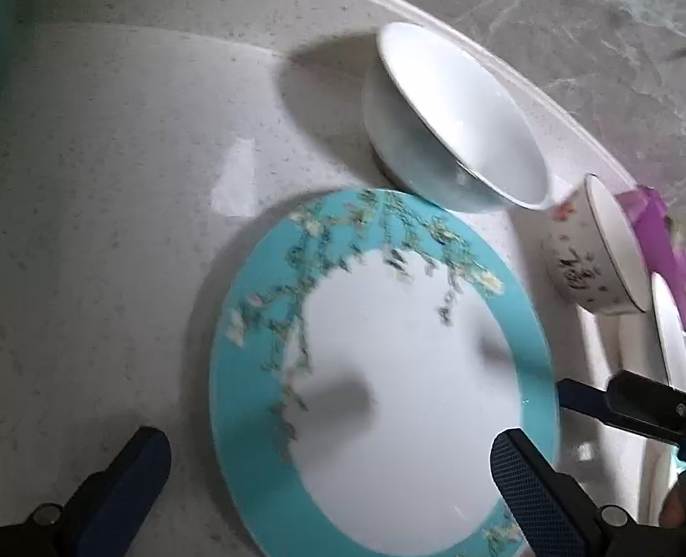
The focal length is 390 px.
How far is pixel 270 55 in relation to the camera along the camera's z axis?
228 millimetres

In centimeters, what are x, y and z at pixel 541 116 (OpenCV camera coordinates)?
(18.9, -16.1, 32.2)

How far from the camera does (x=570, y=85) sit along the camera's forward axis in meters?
0.284

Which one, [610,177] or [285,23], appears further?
[610,177]

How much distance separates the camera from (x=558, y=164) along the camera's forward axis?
0.387 metres

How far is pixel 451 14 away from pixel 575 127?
0.195m

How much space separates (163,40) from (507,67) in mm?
254

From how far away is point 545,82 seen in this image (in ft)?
0.928

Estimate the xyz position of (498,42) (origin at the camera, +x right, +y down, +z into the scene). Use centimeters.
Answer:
(11.9, -18.6, 24.7)

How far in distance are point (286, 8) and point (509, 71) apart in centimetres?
18.3

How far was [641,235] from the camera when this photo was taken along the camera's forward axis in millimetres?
453

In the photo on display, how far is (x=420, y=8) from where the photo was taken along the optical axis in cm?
22.0

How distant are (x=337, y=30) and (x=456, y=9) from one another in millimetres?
85

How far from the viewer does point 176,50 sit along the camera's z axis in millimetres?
193

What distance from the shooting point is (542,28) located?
231mm

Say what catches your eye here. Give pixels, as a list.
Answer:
- desk [102, 219]
